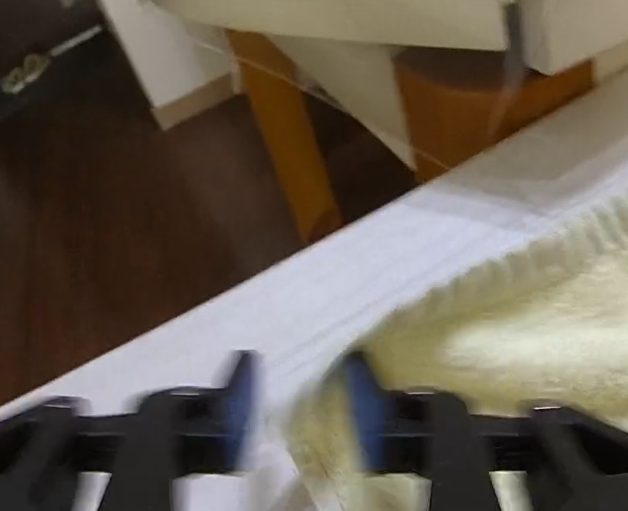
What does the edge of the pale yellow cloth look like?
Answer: It has a ribbed, slightly bumpy border.
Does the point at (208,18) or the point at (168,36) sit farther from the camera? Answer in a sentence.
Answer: It's the point at (168,36).
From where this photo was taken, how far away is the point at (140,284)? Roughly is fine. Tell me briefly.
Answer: Maybe 128 centimetres.
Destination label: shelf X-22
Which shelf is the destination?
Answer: Shelf X-22
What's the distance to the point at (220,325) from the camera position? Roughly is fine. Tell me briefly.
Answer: Close to 23 centimetres.
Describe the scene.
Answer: A gripper with dark jaws and blue tips is positioned over a white surface and a pale yellow cloth. Behind it are wooden legs and a dark brown floor. The view is tilted and somewhat blurry.
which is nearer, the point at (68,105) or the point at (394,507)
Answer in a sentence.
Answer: The point at (394,507) is the nearer one.
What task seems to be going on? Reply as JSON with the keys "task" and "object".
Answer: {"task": "handling a cloth, possibly grasping or folding it", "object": "pale yellow cloth"}
